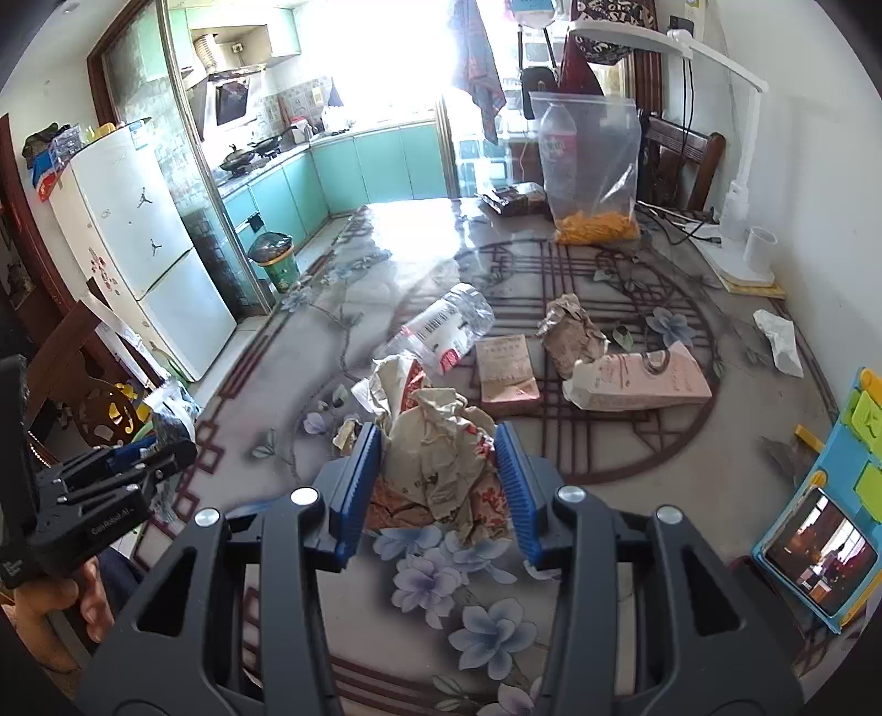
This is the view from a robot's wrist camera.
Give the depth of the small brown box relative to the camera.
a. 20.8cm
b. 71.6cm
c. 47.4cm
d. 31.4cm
d.
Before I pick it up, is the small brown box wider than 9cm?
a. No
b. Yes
a.
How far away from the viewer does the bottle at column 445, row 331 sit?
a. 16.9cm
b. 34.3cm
b.
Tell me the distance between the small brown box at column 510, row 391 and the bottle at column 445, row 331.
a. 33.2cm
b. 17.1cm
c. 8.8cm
c.
